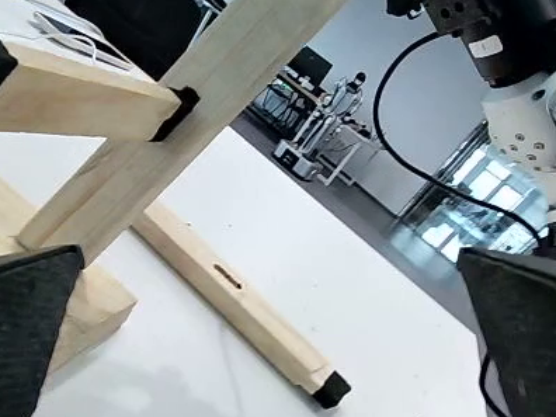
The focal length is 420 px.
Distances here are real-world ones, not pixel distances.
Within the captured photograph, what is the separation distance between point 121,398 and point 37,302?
17.1cm

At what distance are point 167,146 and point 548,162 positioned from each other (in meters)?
0.244

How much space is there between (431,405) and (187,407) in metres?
0.282

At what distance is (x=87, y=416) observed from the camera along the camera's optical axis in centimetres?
19.8

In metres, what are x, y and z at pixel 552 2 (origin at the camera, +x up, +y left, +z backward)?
(0.122, -0.163, -0.265)

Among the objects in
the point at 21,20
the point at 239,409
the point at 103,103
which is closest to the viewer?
the point at 103,103

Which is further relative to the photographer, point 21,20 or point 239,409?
point 21,20

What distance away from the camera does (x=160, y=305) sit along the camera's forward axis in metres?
0.293

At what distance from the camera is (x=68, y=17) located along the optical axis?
0.816 metres

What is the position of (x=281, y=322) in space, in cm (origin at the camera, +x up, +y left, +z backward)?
(-9.0, -0.3, -33.0)

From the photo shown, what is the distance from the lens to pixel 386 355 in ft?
1.461

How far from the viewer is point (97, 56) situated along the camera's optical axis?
713 mm

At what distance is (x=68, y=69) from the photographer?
0.431ft

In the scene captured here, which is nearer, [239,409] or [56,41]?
[239,409]

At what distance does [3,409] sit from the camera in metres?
0.066

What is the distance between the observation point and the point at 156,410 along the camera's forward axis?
8.82 inches

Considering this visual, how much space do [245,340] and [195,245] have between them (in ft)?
0.293

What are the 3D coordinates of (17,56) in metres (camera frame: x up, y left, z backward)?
(0.040, 0.068, -0.112)

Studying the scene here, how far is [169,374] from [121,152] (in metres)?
0.134

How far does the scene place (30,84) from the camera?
0.117 meters

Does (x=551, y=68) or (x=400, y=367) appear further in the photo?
(x=400, y=367)

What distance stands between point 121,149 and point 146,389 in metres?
0.132

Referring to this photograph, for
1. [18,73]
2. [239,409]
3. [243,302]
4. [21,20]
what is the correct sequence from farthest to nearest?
[21,20], [243,302], [239,409], [18,73]
